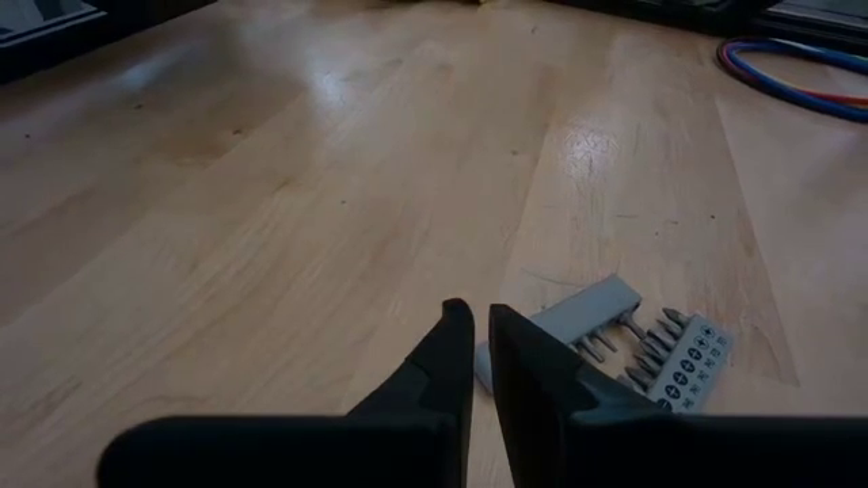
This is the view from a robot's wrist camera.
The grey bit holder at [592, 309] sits 4.0 inches from the gripper's fingertips.
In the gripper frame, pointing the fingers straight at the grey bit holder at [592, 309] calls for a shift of 2.3 inches to the right and 1.4 inches down.
